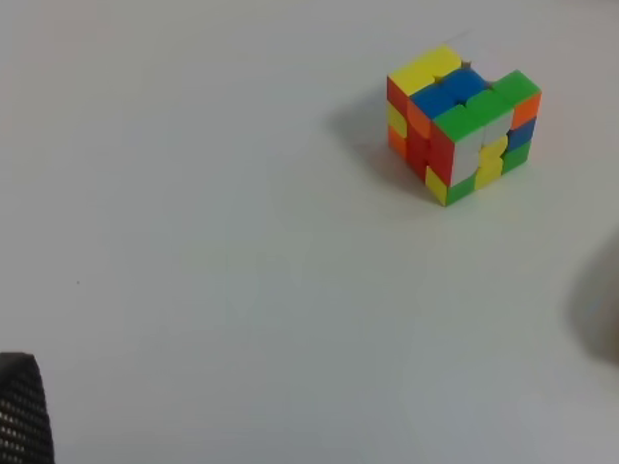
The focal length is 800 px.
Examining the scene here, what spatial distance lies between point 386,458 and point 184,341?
83 millimetres

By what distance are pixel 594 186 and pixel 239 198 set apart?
0.472 ft

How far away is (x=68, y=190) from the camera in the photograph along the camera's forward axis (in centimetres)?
33.7

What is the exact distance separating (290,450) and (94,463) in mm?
65

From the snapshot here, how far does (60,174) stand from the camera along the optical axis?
342mm

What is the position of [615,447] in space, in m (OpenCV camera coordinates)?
(0.099, 0.070, 0.257)

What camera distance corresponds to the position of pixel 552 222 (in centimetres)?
30.8

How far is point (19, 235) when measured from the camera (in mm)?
322

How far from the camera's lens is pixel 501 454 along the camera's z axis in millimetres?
264

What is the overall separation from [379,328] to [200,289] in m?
0.070

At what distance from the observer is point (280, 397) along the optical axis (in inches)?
11.06

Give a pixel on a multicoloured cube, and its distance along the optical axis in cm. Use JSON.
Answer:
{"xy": [464, 118], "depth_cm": 27.8}

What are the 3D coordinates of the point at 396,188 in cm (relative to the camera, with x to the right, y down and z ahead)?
(3.6, -1.8, 32.5)

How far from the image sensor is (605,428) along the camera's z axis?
0.857ft

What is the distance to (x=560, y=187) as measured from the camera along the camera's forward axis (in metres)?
0.317
